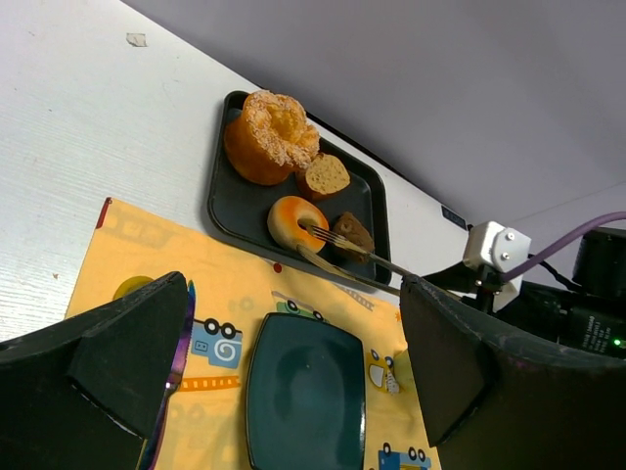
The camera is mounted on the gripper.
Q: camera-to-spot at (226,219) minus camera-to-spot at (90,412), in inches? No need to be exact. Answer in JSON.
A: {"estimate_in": 16}
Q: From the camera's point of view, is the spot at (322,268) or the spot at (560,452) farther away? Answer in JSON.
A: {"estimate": "spot at (322,268)"}
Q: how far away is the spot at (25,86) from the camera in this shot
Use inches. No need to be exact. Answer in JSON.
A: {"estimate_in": 15}
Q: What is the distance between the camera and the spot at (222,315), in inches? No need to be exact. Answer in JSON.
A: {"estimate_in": 18}
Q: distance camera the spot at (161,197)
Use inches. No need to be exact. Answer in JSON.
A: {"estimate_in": 18}
